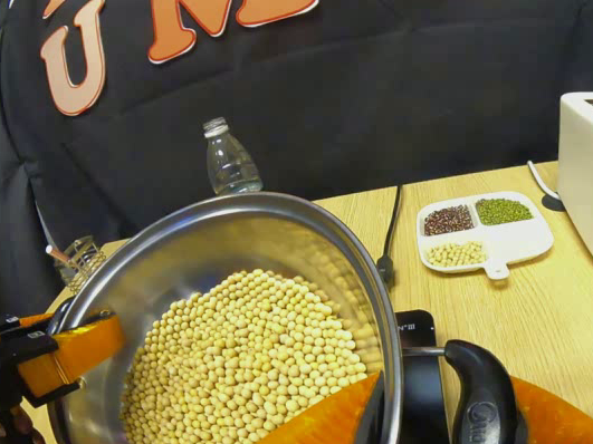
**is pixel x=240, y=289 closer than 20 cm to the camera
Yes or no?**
No.

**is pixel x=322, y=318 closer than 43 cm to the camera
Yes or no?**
Yes.

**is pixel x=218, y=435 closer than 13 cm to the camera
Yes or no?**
No.

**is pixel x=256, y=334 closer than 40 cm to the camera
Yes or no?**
Yes.

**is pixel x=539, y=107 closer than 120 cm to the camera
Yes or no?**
Yes.

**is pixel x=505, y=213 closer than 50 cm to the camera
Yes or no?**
Yes.

